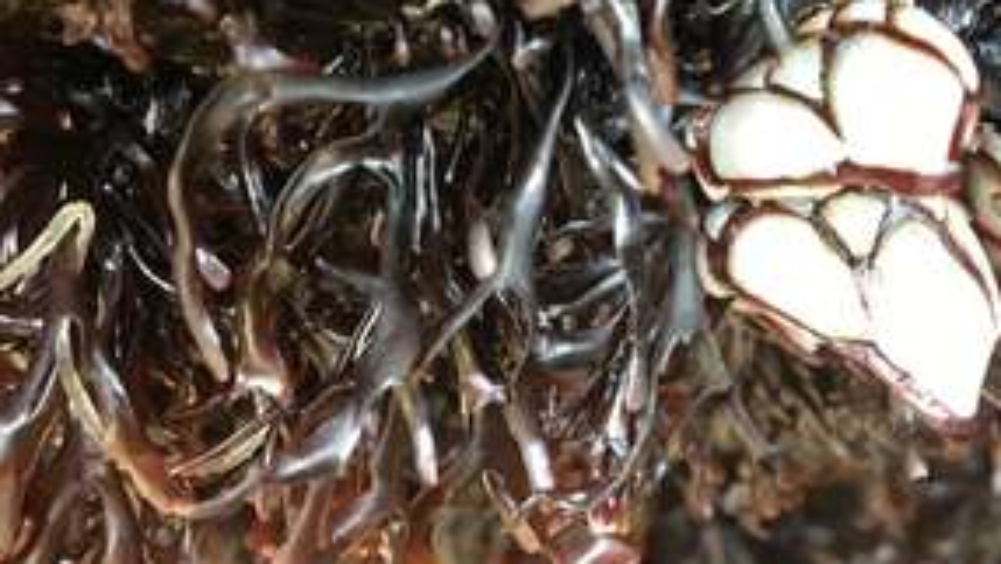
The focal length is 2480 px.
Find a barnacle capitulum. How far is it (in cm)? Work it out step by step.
Location: (859, 201)
Opposite edges: (813, 15), (932, 422)
Size in the image = sqrt((932 - 813)^2 + (422 - 15)^2) = 424 px
True size: about 2.6 cm
Depth = focal length * true size / size in the image = 2480 * 2.6 / 424 = 15.2 cm
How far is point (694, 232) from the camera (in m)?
0.16
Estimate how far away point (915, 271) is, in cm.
15.2
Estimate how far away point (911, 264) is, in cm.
15.2
